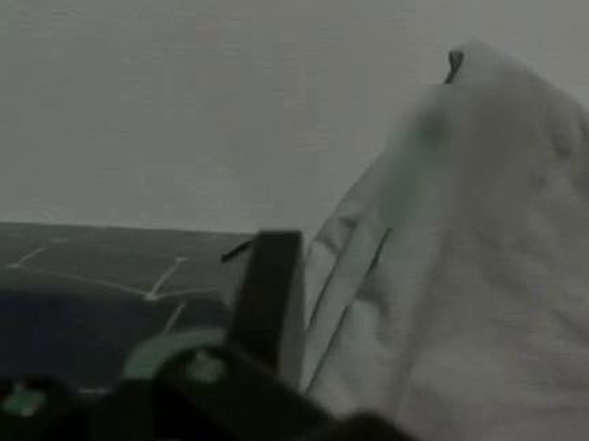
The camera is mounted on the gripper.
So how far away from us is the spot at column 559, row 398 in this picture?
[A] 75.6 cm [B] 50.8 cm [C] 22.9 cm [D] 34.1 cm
[D]
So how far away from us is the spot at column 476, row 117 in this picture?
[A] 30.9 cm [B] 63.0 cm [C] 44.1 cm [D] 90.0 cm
[A]
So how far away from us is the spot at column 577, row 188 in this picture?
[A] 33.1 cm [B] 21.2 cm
[A]
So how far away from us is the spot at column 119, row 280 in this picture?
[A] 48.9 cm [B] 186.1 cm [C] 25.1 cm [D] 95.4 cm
[C]
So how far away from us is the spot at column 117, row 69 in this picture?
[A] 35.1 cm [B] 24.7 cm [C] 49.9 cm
[A]
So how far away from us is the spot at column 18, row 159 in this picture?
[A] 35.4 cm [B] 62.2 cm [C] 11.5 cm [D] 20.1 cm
[A]
